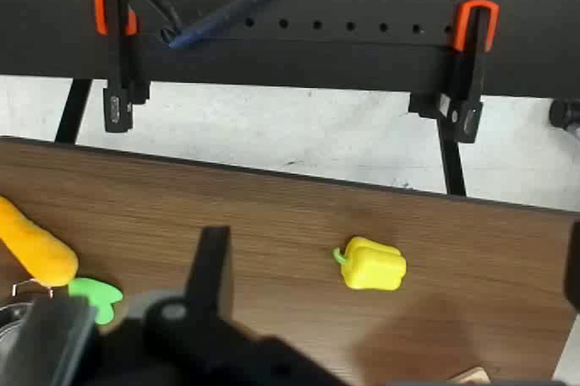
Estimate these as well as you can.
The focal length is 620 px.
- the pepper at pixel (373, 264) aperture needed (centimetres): 5
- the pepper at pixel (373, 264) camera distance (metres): 0.59
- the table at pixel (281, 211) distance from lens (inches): 24
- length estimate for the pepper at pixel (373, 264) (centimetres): 7
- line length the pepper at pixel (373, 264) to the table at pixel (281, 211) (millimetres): 103
